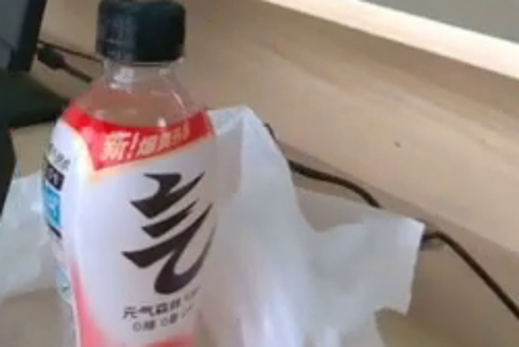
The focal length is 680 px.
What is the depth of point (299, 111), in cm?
58.7
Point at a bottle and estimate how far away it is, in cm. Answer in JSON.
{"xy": [133, 150], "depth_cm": 20.0}
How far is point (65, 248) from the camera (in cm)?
22.0
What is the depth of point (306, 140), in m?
0.590
